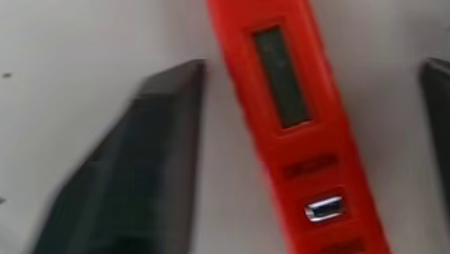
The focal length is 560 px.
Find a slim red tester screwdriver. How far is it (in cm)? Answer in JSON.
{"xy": [276, 65], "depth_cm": 8.9}
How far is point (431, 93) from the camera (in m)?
0.095
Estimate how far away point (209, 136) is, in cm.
9.9
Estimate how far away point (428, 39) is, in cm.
9.5
